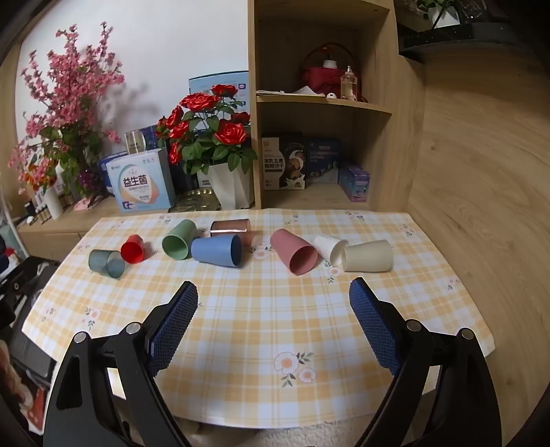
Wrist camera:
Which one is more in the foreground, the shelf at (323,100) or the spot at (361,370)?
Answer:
the spot at (361,370)
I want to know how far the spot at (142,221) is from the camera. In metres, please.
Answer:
0.655 m
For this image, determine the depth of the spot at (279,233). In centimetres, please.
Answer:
48.3 cm
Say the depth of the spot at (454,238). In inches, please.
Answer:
16.7 in
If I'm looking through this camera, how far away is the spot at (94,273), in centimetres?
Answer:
42.8 cm
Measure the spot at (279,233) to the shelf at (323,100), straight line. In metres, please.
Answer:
0.381 m
